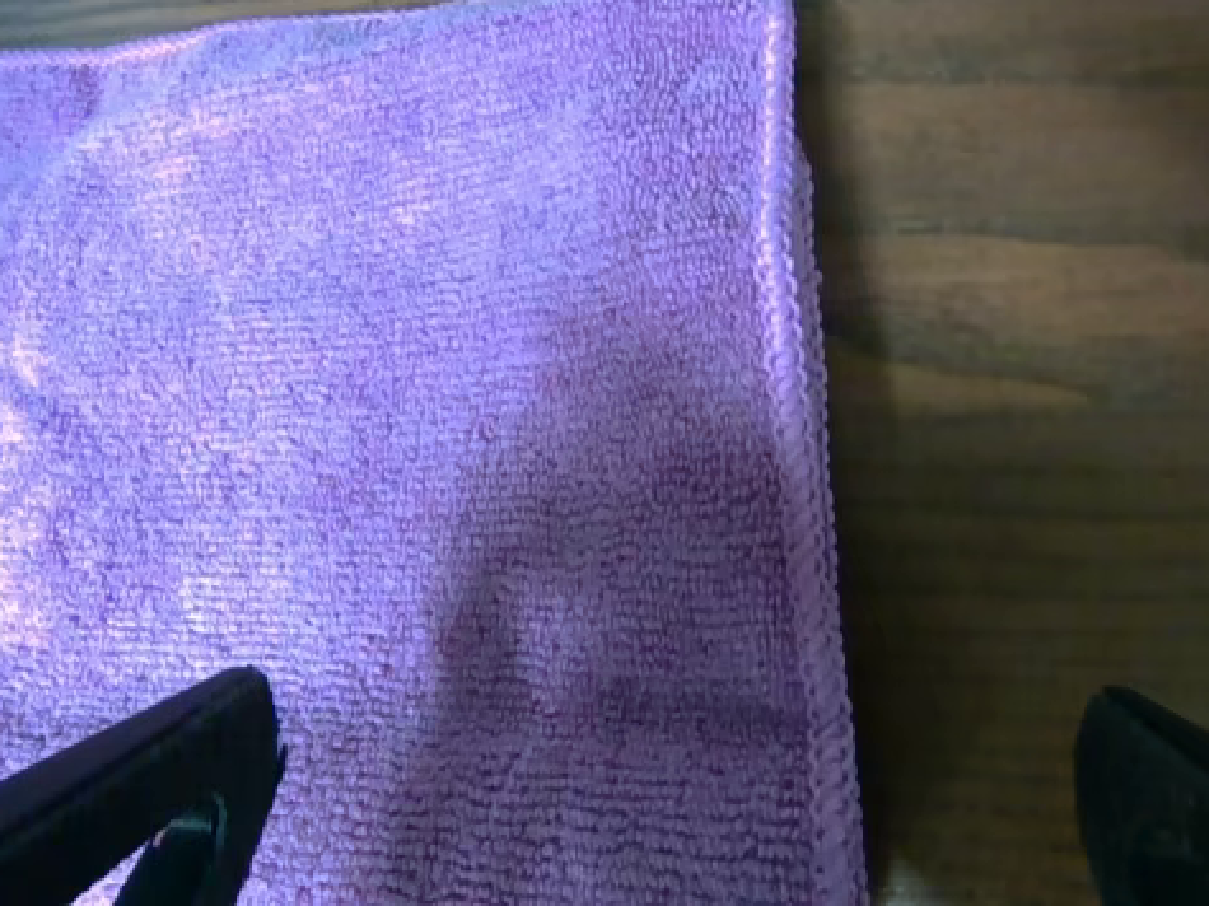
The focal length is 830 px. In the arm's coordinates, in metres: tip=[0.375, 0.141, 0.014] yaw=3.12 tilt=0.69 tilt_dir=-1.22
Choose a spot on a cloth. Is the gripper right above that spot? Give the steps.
Cloth: at (349, 393)
Where the gripper would land: (706, 729)
Error right in the picture ≈ -0.063 m
Error up in the picture ≈ 0.052 m
Picture right, in the arm's axes = (cos(yaw), sin(yaw)) = (cos(3.12), sin(3.12)) = (-1.000, 0.022)
Picture up, in the arm's axes = (-sin(yaw), cos(yaw)) = (-0.022, -1.000)
Move = error right · picture right + error up · picture up = -0.063 · (-1.000, 0.022) + 0.052 · (-0.022, -1.000) = (0.062, -0.053) m
Goal = tip + move = (0.375, 0.141) + (0.062, -0.053) = (0.437, 0.088) m
Distance to move = √(0.062² + (-0.053)²) = 0.082 m
Lined up (within 0.02 m)? 0.082 ≥ 0.02, so no
